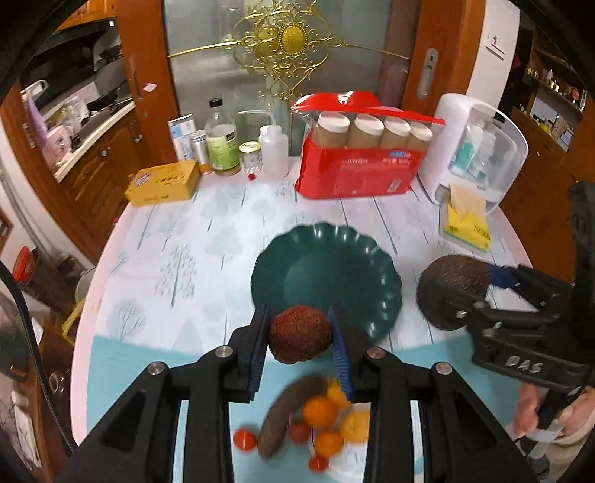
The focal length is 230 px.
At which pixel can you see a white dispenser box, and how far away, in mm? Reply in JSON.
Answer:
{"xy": [479, 149], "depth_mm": 409}

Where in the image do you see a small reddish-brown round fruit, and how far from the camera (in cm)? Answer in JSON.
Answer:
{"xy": [300, 333], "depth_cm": 10.2}

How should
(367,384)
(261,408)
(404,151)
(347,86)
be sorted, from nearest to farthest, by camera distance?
(367,384), (261,408), (404,151), (347,86)

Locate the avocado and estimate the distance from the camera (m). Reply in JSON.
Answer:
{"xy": [459, 270], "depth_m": 0.134}

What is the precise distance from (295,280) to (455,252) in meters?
0.364

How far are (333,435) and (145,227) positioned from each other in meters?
0.529

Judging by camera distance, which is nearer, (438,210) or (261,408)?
(261,408)

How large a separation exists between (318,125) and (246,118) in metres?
0.243

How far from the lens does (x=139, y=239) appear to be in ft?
1.363

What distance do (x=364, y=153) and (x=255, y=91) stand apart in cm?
33.9

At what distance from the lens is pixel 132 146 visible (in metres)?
1.255

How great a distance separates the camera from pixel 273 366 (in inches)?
11.64

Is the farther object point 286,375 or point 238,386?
point 286,375

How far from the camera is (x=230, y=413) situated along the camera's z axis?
0.250m

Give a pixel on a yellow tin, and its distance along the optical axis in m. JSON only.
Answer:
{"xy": [163, 182], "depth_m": 0.452}

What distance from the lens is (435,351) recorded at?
30.5cm

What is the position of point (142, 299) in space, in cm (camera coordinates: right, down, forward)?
(-27.8, 8.6, 33.9)

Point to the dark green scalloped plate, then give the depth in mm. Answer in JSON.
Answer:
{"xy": [319, 268], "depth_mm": 386}

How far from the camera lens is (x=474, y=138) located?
0.405 m

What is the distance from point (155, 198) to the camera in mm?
467

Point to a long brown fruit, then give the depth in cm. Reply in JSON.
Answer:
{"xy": [282, 420], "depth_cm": 22.7}

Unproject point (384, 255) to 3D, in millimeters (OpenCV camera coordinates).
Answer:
(156, 7, 382)

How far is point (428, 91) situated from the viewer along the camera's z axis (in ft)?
1.413
